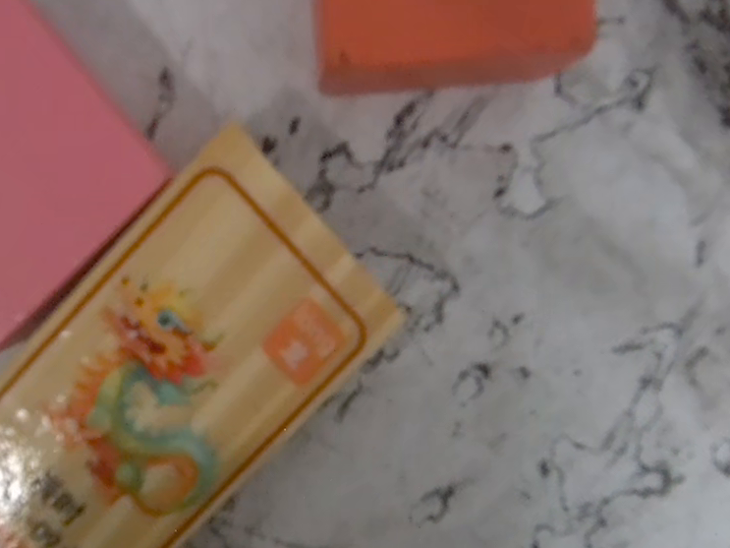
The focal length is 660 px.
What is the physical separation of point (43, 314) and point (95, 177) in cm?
1.7

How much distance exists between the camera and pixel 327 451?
0.091 metres

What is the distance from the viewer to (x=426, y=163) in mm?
90

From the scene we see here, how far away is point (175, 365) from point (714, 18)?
3.13 inches

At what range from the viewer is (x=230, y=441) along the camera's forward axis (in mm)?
75

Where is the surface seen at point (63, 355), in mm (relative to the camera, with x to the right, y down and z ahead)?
(-35, 9, 71)

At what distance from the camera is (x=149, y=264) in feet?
0.237

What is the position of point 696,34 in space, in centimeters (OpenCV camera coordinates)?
(4.1, -2.8, 9.4)

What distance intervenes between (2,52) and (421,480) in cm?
7.3

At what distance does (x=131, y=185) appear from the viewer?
0.235 ft

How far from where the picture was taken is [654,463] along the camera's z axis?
3.84 inches

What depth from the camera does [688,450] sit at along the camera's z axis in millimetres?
98

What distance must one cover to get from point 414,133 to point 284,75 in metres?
0.018

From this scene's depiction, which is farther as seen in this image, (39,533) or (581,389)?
(581,389)

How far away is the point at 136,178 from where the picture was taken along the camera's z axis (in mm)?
72

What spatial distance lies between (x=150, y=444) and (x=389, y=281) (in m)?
0.037

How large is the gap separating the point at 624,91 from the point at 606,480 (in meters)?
0.049

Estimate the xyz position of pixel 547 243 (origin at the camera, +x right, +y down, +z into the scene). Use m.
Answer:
(0.024, -0.003, 0.093)

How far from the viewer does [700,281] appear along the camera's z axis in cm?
9.7

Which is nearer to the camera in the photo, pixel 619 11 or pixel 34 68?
pixel 34 68
